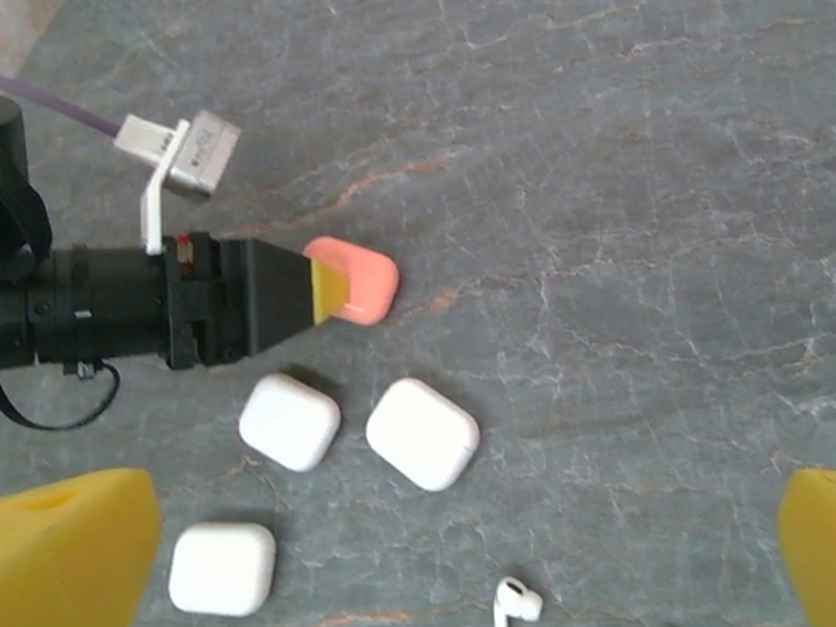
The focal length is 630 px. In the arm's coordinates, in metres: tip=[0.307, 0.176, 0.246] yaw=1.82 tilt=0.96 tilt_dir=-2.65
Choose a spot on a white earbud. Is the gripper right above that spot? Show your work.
White earbud: at (517, 602)
Going straight down, the gripper lands at: (630, 551)
Error right in the picture ≈ -0.053 m
Error up in the picture ≈ -0.021 m
Picture right, in the arm's axes = (cos(yaw), sin(yaw)) = (cos(1.82), sin(1.82)) = (-0.247, 0.969)
Picture up, in the arm's axes = (-sin(yaw), cos(yaw)) = (-0.969, -0.247)
Move = error right × picture right + error up × picture up = -0.053 × (-0.247, 0.969) + (-0.021) × (-0.969, -0.247) = (0.033, -0.046) m
New position = tip + move = (0.307, 0.176) + (0.033, -0.046) = (0.340, 0.130) m
Length of the move = √(0.033² + (-0.046)²) = 0.057 m
Lined up (within 0.02 m)? 0.057 ≥ 0.02, so no
